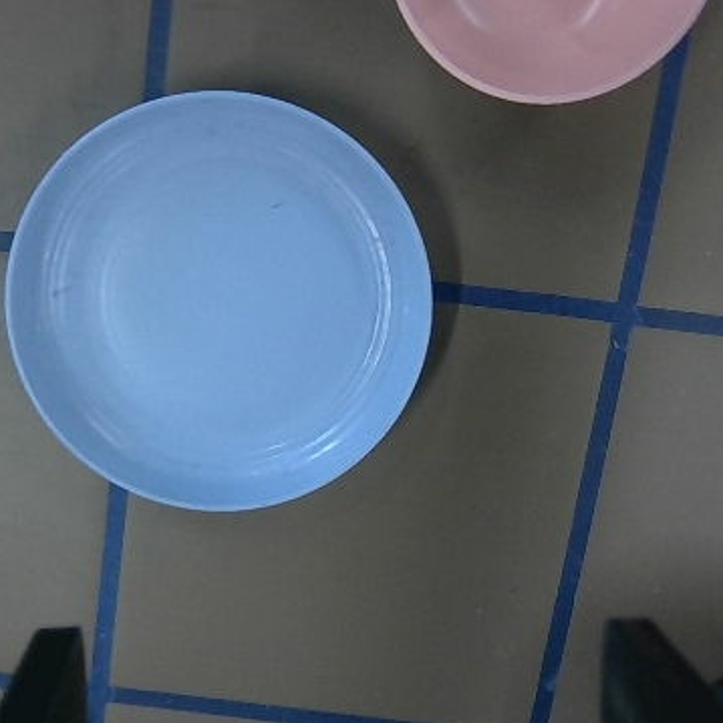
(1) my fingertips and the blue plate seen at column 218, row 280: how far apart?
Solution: Distance is 0.310 m.
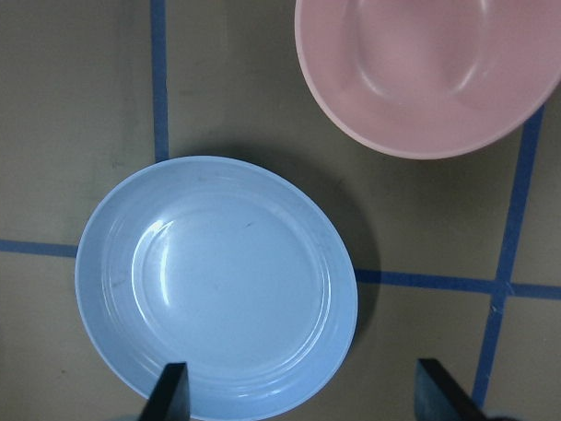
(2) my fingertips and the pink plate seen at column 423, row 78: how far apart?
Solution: Distance is 0.192 m.
